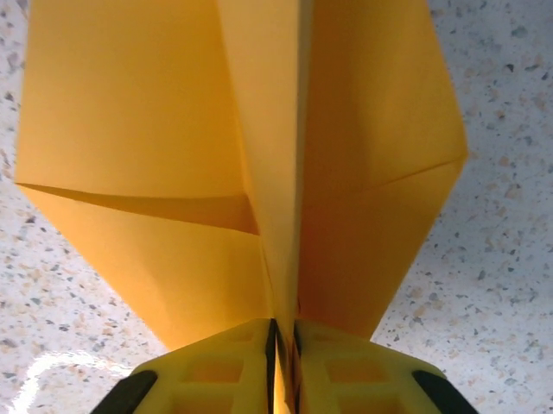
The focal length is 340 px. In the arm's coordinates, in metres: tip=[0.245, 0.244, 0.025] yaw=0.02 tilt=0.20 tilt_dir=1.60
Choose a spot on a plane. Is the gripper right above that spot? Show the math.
Plane: pixel (156, 121)
Spot straight below the gripper: (282, 335)
Gap right in the picture ≈ -0.029 m
Gap up in the picture ≈ 0.058 m
Picture right, in the arm's axes = (cos(yaw), sin(yaw)) = (cos(0.02), sin(0.02)) = (1.000, 0.020)
Picture up, in the arm's axes = (-sin(yaw), cos(yaw)) = (-0.020, 1.000)
Move = gap right × picture right + gap up × picture up = -0.029 × (1.000, 0.020) + 0.058 × (-0.020, 1.000) = (-0.030, 0.057) m
Goal = tip + move = (0.245, 0.244) + (-0.030, 0.057) = (0.215, 0.301) m
Distance to move = √((-0.030)² + 0.057²) = 0.064 m
Lined up (within 0.02 m)? 0.064 ≥ 0.02, so no
